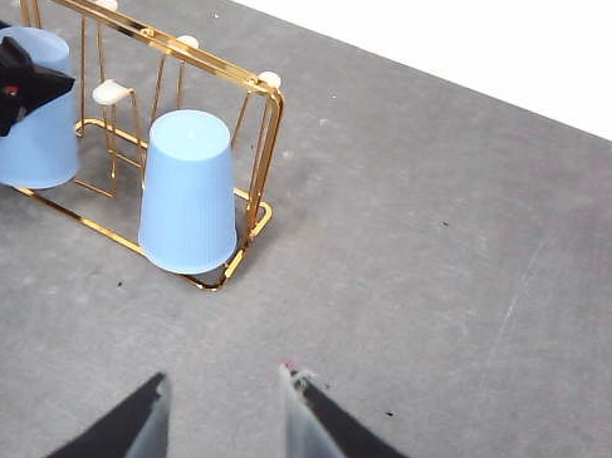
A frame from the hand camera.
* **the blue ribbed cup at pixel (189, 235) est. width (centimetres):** 6.4
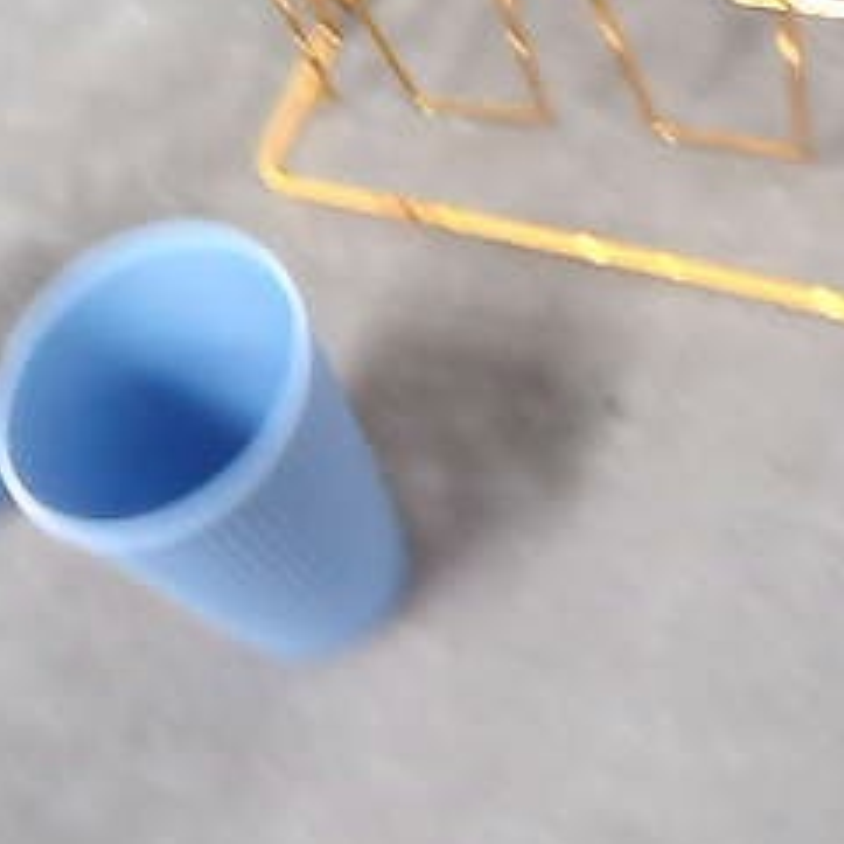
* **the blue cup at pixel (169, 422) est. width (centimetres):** 7.6
